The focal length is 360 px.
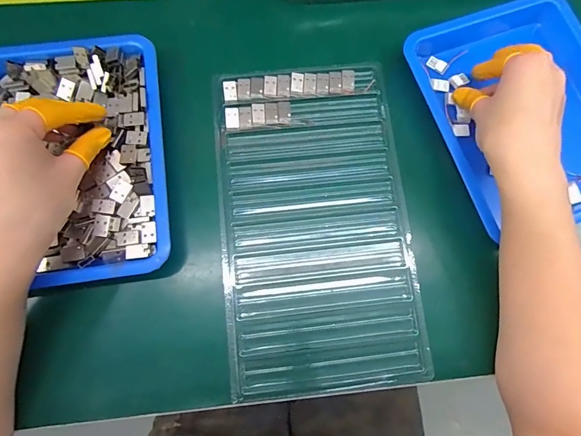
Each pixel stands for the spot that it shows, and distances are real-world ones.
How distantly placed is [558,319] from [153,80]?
37.6cm

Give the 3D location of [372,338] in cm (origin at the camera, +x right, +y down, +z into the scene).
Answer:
(7.0, 10.3, 30.2)

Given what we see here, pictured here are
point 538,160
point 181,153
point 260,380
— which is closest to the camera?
point 538,160

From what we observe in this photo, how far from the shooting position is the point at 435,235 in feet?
1.156

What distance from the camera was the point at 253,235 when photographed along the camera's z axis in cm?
32.4

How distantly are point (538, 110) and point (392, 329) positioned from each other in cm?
20.0

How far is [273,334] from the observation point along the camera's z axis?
303 mm

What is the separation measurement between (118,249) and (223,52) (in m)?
0.219

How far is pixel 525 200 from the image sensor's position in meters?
0.244

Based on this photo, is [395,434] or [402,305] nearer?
[402,305]

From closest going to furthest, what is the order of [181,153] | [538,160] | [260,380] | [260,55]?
[538,160] → [260,380] → [181,153] → [260,55]

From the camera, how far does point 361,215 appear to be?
32.8 centimetres

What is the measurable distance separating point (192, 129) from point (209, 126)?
16 millimetres

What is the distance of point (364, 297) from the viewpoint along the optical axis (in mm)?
312

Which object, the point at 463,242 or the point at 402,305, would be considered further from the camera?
the point at 463,242

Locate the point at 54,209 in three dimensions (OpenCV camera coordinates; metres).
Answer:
(-0.161, -0.006, 0.262)

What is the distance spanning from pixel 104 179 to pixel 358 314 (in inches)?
9.69

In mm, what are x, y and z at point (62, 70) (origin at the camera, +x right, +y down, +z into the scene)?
(-203, -131, 345)

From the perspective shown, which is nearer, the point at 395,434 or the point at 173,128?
the point at 173,128

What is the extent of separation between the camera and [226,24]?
0.384 metres

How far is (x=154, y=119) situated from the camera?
12.86 inches

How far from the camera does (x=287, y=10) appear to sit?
0.391 meters

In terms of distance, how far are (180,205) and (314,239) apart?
120 millimetres
